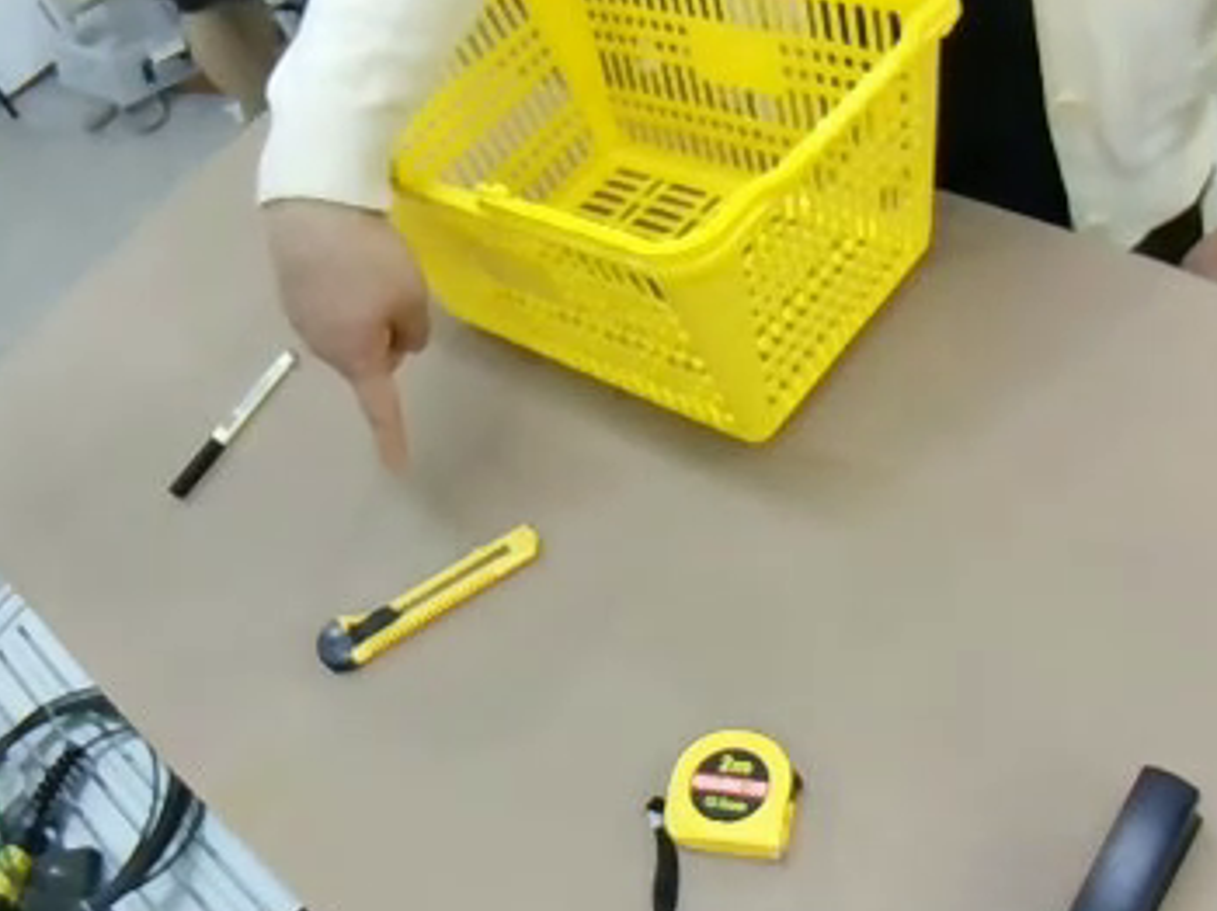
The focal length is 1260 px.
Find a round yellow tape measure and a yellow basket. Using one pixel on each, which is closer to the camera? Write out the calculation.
Round yellow tape measure: at (735, 784), depth ≈ 58.3 cm
Yellow basket: at (665, 175), depth ≈ 87.7 cm
Comparison: 58.3 < 87.7
Closer: round yellow tape measure
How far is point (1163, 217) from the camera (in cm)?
78.3
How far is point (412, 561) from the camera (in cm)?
75.6
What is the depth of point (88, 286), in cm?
107.7
